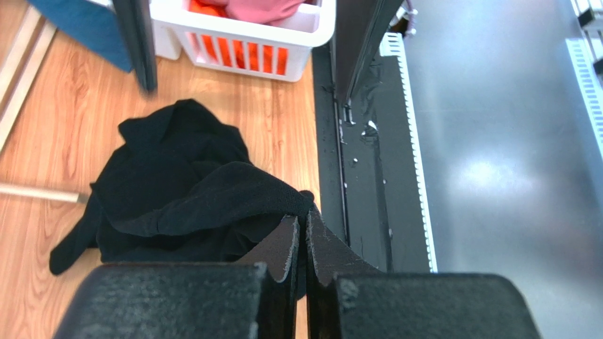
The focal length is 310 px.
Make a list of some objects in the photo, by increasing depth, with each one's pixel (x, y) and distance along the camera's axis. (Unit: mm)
1. wooden stick: [22, 190], 401 mm
2. white plastic basket: [282, 52], 412 mm
3. wooden stick: [12, 109], 432 mm
4. wooden stick: [23, 39], 465 mm
5. blue cloth: [95, 27], 478 mm

